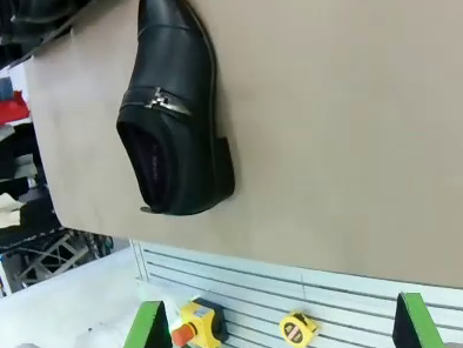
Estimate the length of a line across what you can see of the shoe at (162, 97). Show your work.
Physical span ≈ 10.2 cm
Endpoints: (121, 104), (215, 90)
Span in the image = √((215 − 121)² + (104 − 90)²) = 95 px
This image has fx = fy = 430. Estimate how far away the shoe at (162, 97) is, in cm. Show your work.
Distance from the camera = focal length × physical span ÷ span in the image = 430 × 10.2 ÷ 95 = 46.2 cm
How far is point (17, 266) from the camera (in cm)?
299.1
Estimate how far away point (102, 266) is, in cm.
204.3
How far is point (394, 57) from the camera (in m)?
0.326
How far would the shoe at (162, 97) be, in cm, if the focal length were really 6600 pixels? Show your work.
Distance from the camera = focal length × physical span ÷ span in the image = 6600 × 10.2 ÷ 95 = 708.6 cm
